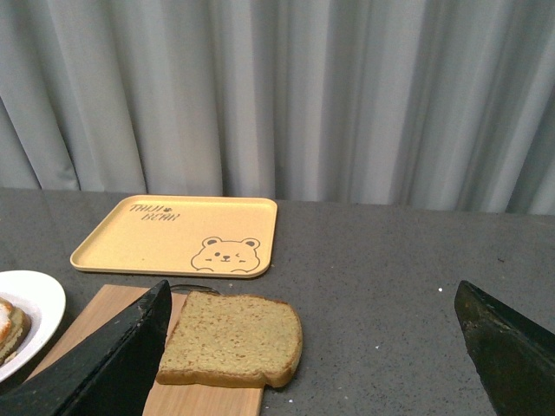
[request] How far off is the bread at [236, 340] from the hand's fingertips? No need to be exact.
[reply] Measured from the fingertips, the bread at [236, 340] is 315 millimetres away.
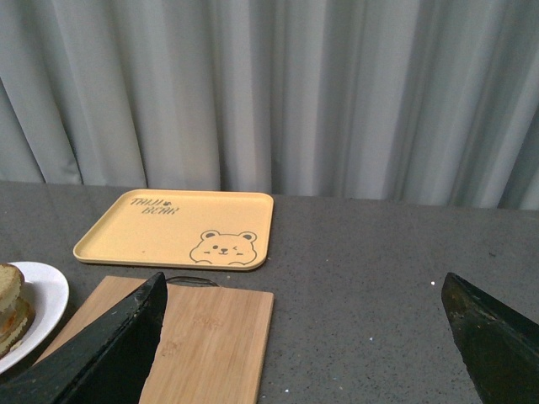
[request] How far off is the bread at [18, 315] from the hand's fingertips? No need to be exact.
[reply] Measured from the fingertips, the bread at [18, 315] is 446 millimetres away.
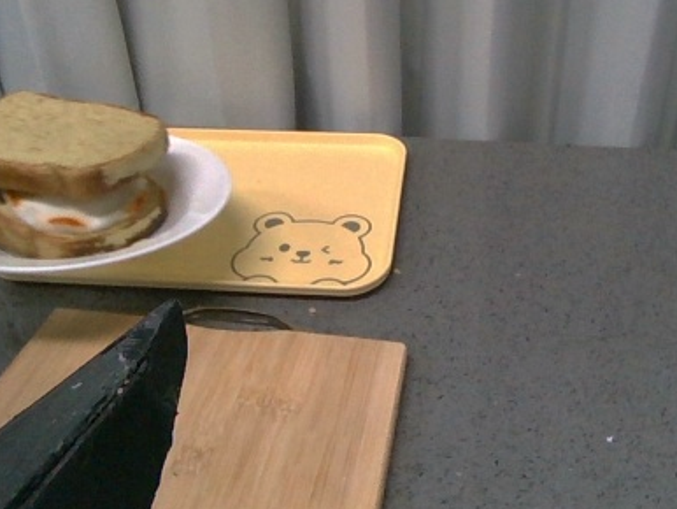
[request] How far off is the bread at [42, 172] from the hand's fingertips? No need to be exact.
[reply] Measured from the fingertips, the bread at [42, 172] is 373 millimetres away.
